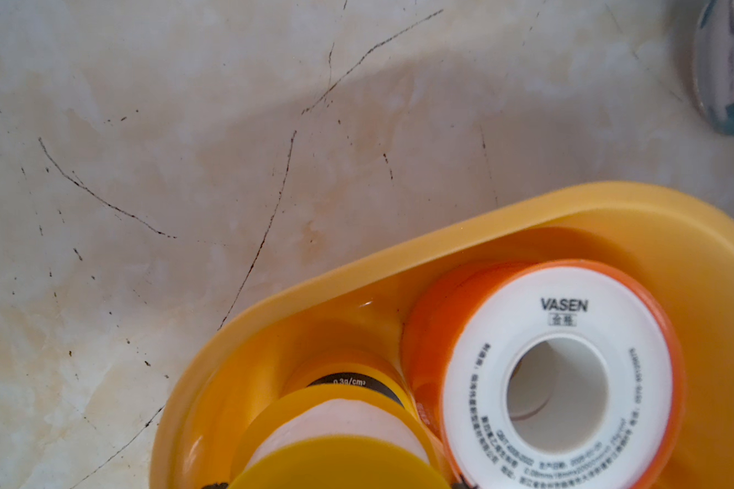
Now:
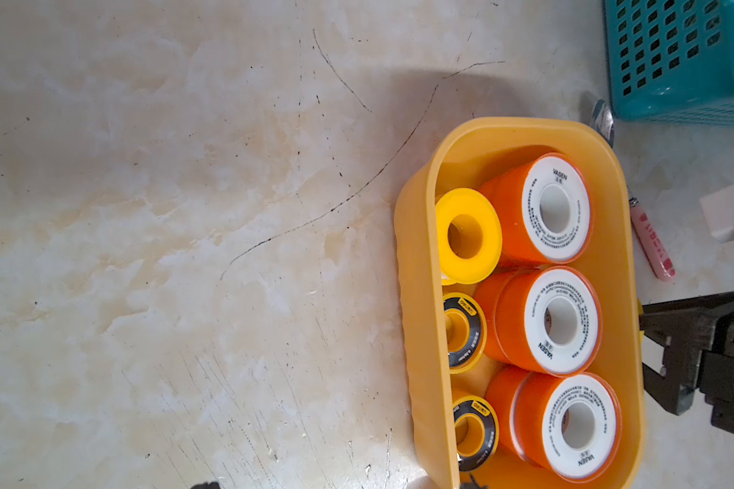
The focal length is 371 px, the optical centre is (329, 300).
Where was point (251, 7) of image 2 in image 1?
out of view
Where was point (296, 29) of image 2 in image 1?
[12, 152]
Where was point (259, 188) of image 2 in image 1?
[27, 426]
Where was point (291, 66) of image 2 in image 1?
[21, 220]
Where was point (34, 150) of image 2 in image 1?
out of view
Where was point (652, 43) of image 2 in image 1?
out of view
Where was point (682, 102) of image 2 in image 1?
out of view
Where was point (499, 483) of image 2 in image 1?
out of view
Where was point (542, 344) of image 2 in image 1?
out of view
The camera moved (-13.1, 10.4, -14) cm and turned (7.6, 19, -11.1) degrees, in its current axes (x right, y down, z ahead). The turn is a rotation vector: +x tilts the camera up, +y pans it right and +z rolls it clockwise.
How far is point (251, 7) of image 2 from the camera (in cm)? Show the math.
Match in image 1: out of view, so can't triangulate
Depth ≈ 23.5 cm
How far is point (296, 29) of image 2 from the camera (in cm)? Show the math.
Match in image 1: (12, 152)
Lens distortion: small, but non-square pixels can throw off triangulation
Depth ≈ 24.4 cm
